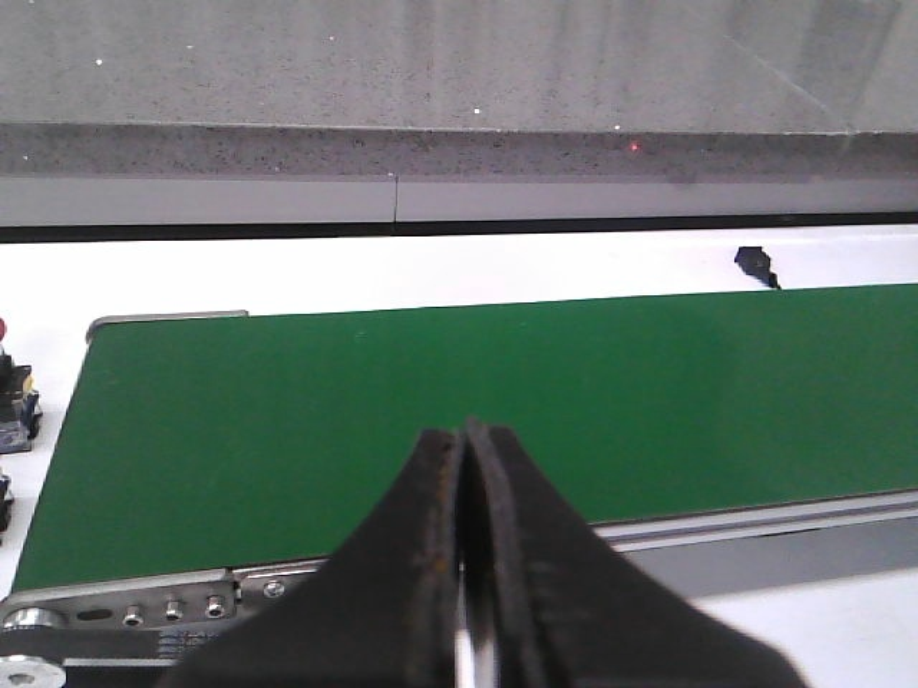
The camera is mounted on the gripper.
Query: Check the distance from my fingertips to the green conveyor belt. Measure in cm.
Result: 23.0 centimetres
